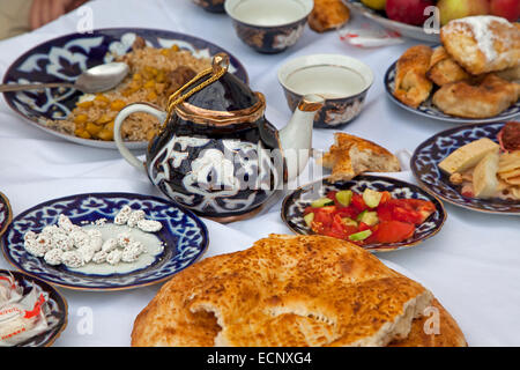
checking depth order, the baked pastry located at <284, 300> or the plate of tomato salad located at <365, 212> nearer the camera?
The baked pastry

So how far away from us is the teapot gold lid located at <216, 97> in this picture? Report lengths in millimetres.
1006 millimetres

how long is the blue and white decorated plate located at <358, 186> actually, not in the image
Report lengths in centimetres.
17.5 centimetres

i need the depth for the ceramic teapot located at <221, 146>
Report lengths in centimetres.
101.4 centimetres

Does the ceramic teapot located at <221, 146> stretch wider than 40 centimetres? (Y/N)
N

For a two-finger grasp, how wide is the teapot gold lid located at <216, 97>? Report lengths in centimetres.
9.7 centimetres

